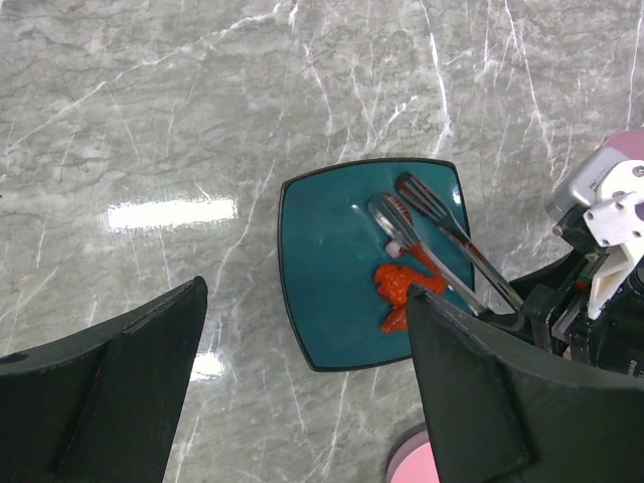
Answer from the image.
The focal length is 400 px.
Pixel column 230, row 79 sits 34.4 centimeters from the camera.
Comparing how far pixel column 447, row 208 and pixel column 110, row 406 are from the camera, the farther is pixel column 447, row 208.
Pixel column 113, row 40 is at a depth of 32.0 centimeters.
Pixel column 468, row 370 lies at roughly 8.7 centimeters from the camera.
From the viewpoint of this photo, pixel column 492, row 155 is 41.0 centimeters away.
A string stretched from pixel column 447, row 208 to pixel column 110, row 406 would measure 34.1 centimeters.
